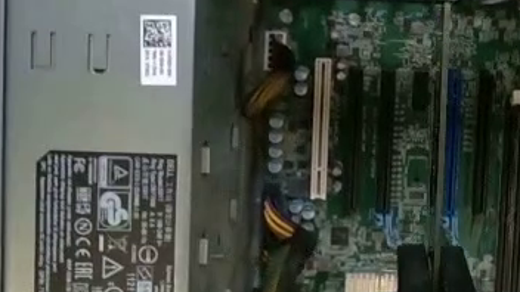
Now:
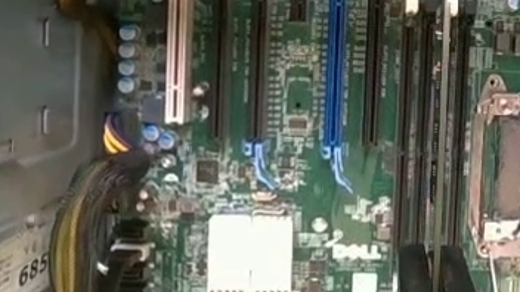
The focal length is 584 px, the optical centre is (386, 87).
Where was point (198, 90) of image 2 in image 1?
[338, 171]
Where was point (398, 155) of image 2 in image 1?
[500, 221]
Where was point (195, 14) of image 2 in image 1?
[331, 103]
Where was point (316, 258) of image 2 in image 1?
out of view
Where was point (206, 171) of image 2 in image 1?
[338, 236]
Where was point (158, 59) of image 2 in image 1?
[299, 142]
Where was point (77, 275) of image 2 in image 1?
out of view
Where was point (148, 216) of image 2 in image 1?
hidden
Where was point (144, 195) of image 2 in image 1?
hidden
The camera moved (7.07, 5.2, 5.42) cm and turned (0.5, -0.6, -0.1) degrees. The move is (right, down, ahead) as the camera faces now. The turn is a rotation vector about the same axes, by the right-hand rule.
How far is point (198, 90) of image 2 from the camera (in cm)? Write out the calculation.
In image 1: (338, 171)
Lens distortion: small
With the camera's turn undone = (338, 171) rotated by (-0.5, 0.6, 0.1) degrees = (344, 176)
Parallax in x = 344 - 198 = 146 px
Pixels from centre = 344 - 386 = -42 px
Depth = (focal length * move right - pixels from centre * move ahead) / parallax = (584 * 7.07 - (-42) * 5.42) / 146 = (4128.88 - (-227.64)) / 146 = 4356.52 / 146 = 29.8 cm
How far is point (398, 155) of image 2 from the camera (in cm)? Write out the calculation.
In image 1: (500, 221)
Lens distortion: small
With the camera's turn undone = (500, 221) rotated by (-0.5, 0.6, 0.1) degrees = (506, 227)
Parallax in x = 506 - 398 = 108 px
Pixels from centre = 506 - 386 = 120 px
Depth = (focal length * move right - pixels from centre * move ahead) / parallax = (584 * 7.07 - 120 * 5.42) / 108 = (4128.88 - 650.4) / 108 = 3478.48 / 108 = 32.2 cm
